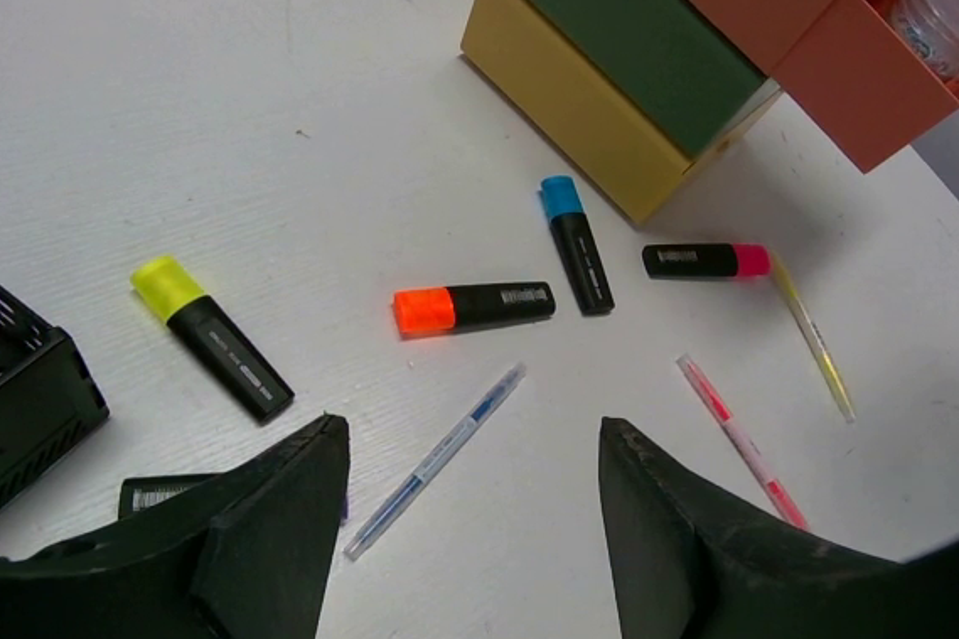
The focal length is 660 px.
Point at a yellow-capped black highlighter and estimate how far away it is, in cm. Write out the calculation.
Position in the image: (164, 284)
Edge pixels: (144, 265), (283, 411)
Apparent size = √((283 - 144)² + (411 - 265)²) = 202 px
Actual size ≈ 10.8 cm
Depth = focal length · actual size / apparent size = 660 · 10.8 / 202 = 35.3 cm
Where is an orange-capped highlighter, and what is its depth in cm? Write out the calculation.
Position in the image: (442, 309)
Edge pixels: (472, 285), (477, 327)
Apparent size = √((477 - 472)² + (327 - 285)²) = 42 px
Actual size ≈ 2.6 cm
Depth = focal length · actual size / apparent size = 660 · 2.6 / 42 = 40.9 cm
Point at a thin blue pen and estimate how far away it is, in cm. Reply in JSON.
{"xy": [396, 503], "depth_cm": 35.5}
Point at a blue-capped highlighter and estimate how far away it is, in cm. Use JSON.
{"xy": [568, 225], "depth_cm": 46.2}
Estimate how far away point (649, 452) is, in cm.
11.7
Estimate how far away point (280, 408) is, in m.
0.357
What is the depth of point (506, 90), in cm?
50.5
